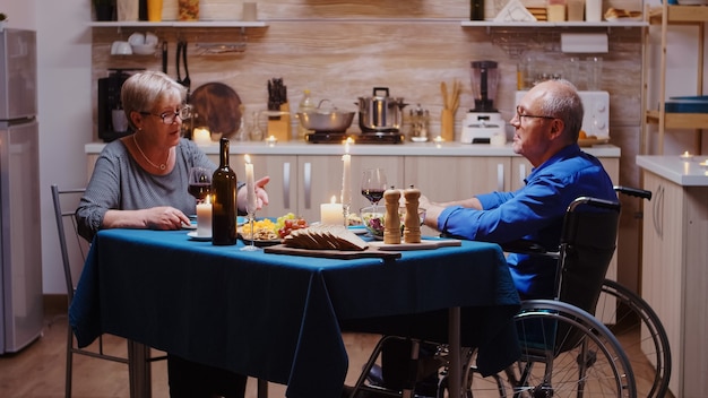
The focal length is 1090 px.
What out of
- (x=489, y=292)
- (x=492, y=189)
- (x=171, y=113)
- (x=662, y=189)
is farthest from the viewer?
(x=492, y=189)

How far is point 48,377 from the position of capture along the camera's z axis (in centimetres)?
452

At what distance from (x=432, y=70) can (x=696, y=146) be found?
1389 millimetres

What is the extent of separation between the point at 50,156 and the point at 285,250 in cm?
345

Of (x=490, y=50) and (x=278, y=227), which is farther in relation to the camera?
(x=490, y=50)

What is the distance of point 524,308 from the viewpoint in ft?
9.36

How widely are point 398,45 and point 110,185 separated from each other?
2645 millimetres

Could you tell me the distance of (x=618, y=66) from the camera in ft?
18.4

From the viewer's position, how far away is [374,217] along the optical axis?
2.85 meters

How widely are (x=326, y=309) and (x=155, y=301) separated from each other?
675 millimetres

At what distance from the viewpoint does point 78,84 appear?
574cm

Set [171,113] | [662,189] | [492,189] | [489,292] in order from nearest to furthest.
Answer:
[489,292]
[171,113]
[662,189]
[492,189]

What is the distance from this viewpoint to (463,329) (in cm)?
297

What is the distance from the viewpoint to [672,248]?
4.09 meters

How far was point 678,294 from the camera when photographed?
13.1ft

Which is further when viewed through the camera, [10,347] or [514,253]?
[10,347]

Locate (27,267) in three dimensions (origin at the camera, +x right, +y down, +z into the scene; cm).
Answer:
(-147, 31, 493)

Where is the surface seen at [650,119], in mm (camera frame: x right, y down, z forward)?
(1487, -399, 5477)

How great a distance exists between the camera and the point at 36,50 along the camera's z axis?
539cm

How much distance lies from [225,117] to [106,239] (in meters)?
2.73

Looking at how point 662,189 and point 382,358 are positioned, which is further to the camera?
point 662,189

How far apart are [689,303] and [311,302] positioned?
2.04 m

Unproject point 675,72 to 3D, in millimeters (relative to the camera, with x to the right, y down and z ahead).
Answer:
(1633, -640, 5551)
